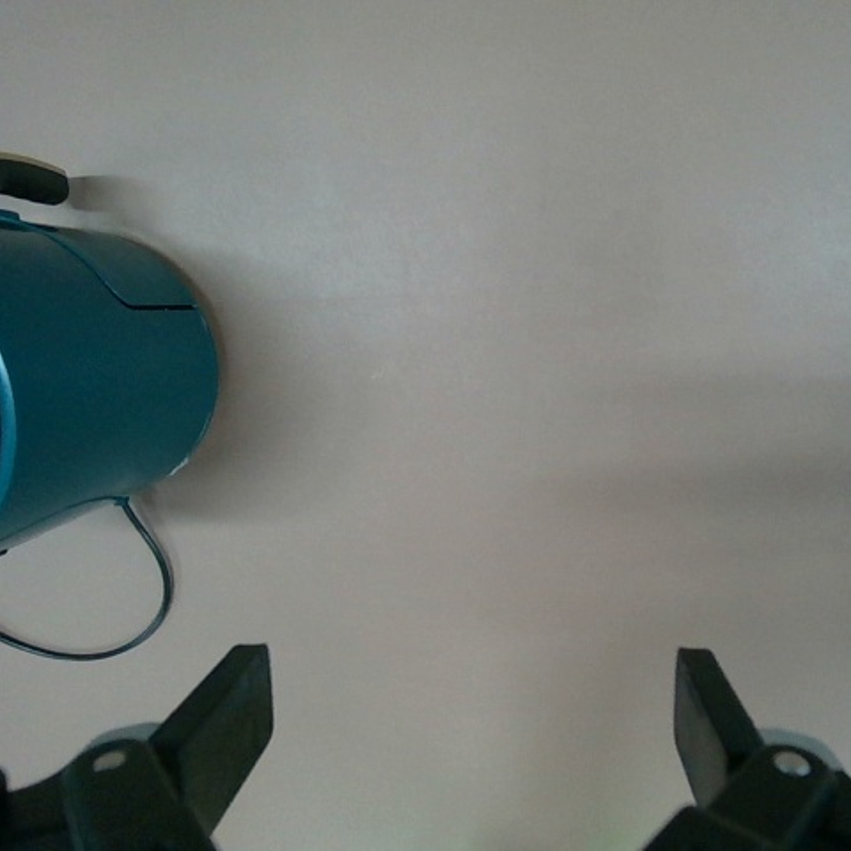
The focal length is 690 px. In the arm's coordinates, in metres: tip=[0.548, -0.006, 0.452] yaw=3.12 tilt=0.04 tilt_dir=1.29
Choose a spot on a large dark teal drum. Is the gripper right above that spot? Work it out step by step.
Large dark teal drum: pixel (82, 371)
Spot straight below the gripper: (510, 439)
Gap right in the picture ~ -0.259 m
Gap up in the picture ~ 0.072 m
Picture right, in the arm's axes = (cos(yaw), sin(yaw)) = (cos(3.12), sin(3.12)) = (-1.000, 0.022)
Picture up, in the arm's axes = (-sin(yaw), cos(yaw)) = (-0.022, -1.000)
Move = gap right * picture right + gap up * picture up = -0.259 * (-1.000, 0.022) + 0.072 * (-0.022, -1.000) = (0.257, -0.078) m
Target = tip + move = (0.548, -0.006) + (0.257, -0.078) = (0.805, -0.084) m
Length of the move = sqrt(0.257**2 + (-0.078)**2) = 0.269 m
Lined up (within 0.02 m)? 0.269 >= 0.02, so no
